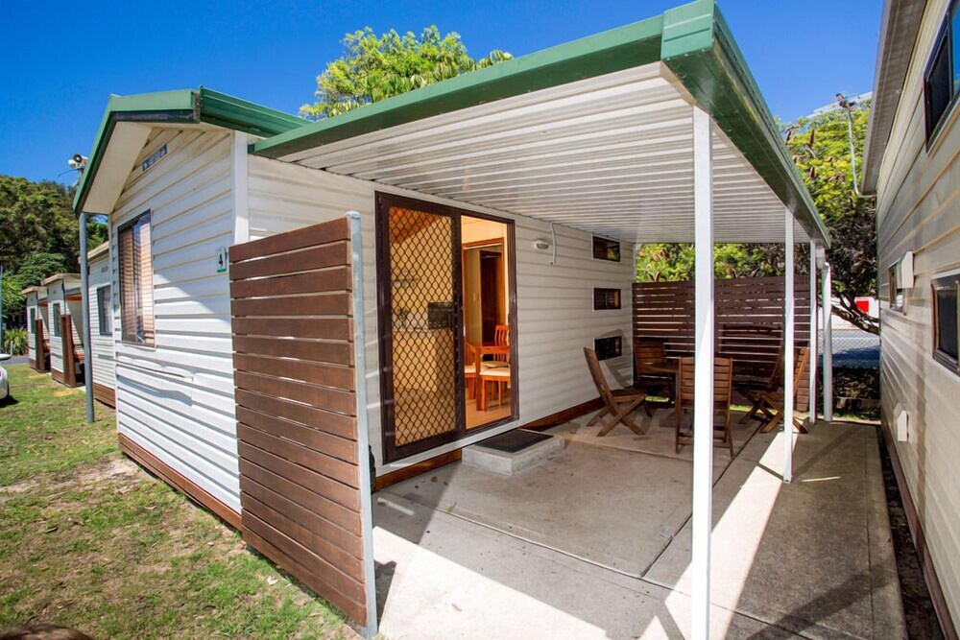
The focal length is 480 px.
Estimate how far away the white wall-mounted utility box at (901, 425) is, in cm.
329.3
